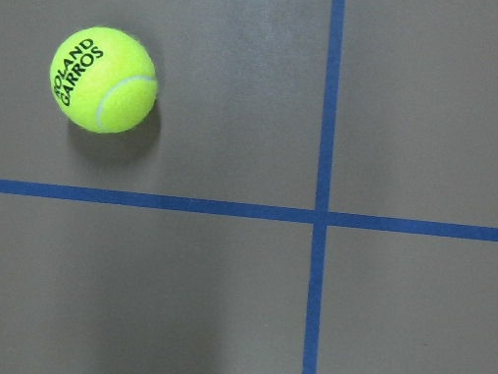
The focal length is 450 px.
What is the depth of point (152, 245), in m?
0.332
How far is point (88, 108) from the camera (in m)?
0.284
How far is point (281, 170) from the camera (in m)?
0.334
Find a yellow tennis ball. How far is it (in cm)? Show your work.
Location: (103, 80)
Opposite edges: (58, 102), (149, 57)
Size in pixels = sqrt((149 - 58)**2 + (102 - 57)**2) = 102 px
Physical size ~ 6.5 cm
Distance from the camera = focal length * physical size / size in pixels = 450 * 6.5 / 102 = 28.7 cm
